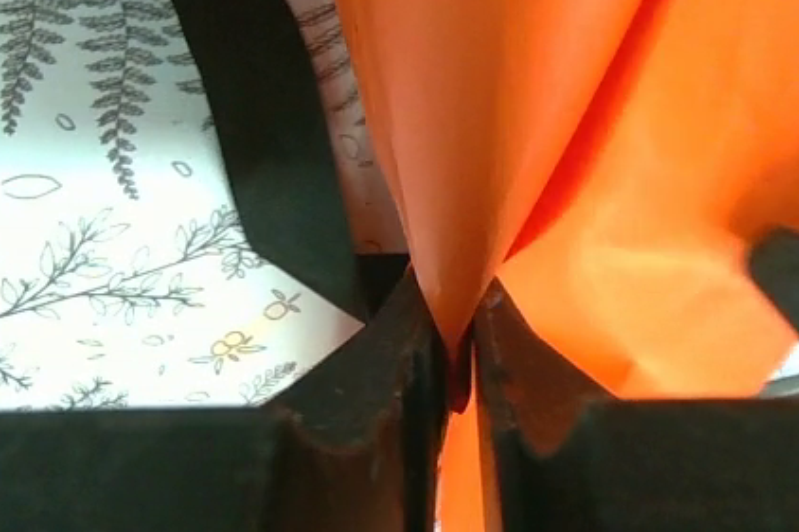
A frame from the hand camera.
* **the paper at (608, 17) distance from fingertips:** 0.063 metres.
